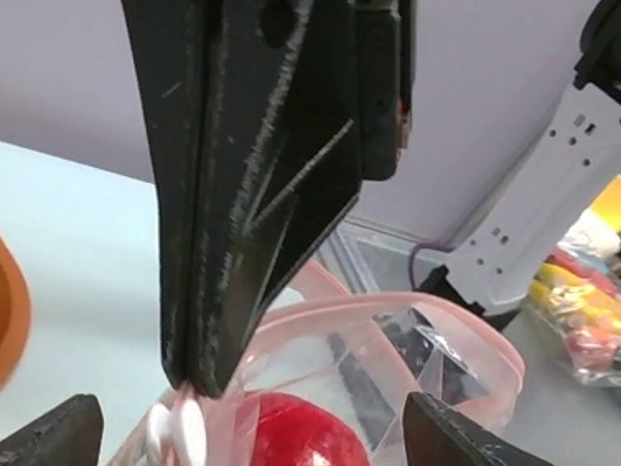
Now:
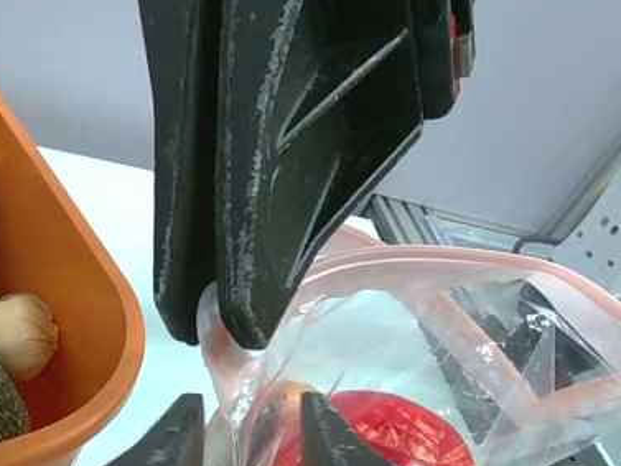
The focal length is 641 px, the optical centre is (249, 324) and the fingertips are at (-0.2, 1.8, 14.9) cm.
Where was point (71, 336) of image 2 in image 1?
out of view
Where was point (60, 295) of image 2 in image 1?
out of view
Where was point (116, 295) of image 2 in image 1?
[4, 279]
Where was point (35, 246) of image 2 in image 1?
out of view
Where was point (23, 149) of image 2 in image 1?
out of view
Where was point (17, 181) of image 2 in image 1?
out of view
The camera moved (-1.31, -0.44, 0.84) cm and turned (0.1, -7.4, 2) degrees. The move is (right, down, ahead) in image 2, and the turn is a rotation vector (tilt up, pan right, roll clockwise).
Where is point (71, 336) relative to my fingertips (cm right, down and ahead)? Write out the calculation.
Same point in image 1: out of view, so can't triangulate
Depth by eye ≈ 33.3 cm
Right of the camera = (x − centre x) × depth ÷ focal length = (71 − 249) × 33.3 ÷ 641 = -9.2 cm
Down from the camera = (y − centre y) × depth ÷ focal length = (336 − 324) × 33.3 ÷ 641 = 0.6 cm
From the fingertips = (right, down, depth) − fingertips = (-9.2, 0.6, 33.3) − (-0.2, 1.8, 14.9) = (-9.0, -1.2, 18.4) cm
Would the fingertips close on that exact spot? no
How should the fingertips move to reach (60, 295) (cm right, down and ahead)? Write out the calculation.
Same point in image 1: out of view, so can't triangulate
Depth by eye ≈ 33.7 cm
Right of the camera = (x − centre x) × depth ÷ focal length = (60 − 249) × 33.7 ÷ 641 = -9.9 cm
Down from the camera = (y − centre y) × depth ÷ focal length = (295 − 324) × 33.7 ÷ 641 = -1.5 cm
From the fingertips = (right, down, depth) − fingertips = (-9.9, -1.5, 33.7) − (-0.2, 1.8, 14.9) = (-9.7, -3.3, 18.8) cm
Would the fingertips close on that exact spot? no
